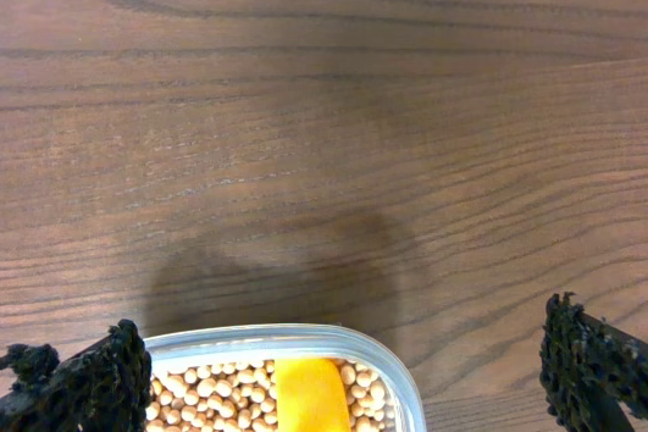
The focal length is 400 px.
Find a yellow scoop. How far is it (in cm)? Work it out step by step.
Position in the image: (310, 389)
Opposite edges: (278, 395), (344, 395)
Size in the image = 344 - 278 = 66 px
True size ~ 2.8 cm
Depth = focal length * true size / size in the image = 400 * 2.8 / 66 = 17.0 cm
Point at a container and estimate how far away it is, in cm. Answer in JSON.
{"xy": [276, 341], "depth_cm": 16.0}
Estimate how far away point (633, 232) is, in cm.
23.9
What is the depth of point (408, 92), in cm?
23.2
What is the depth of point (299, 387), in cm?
16.7
